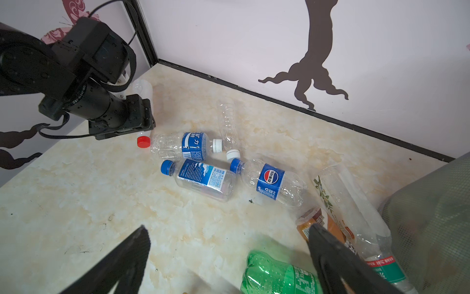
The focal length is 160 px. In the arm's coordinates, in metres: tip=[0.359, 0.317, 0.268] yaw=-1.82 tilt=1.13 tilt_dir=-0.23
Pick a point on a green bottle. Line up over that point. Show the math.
Green bottle: at (270, 276)
Going straight down, the gripper lands at: (233, 263)
Gap right in the image ≈ 0.054 m
Gap up in the image ≈ -0.017 m
Image right, in the arm's axes = (cos(yaw), sin(yaw)) = (cos(-1.82), sin(-1.82)) = (-0.247, -0.969)
Image up, in the arm's axes = (-sin(yaw), cos(yaw)) = (0.969, -0.247)
Move = gap right × image right + gap up × image up = 0.054 × (-0.247, -0.969) + (-0.017) × (0.969, -0.247) = (-0.030, -0.048) m
Target = tip + move = (0.359, 0.317) + (-0.030, -0.048) = (0.329, 0.269) m
Distance to move = √((-0.030)² + (-0.048)²) = 0.057 m
Lined up before the move (within 0.02 m)? 0.057 ≥ 0.02, so no
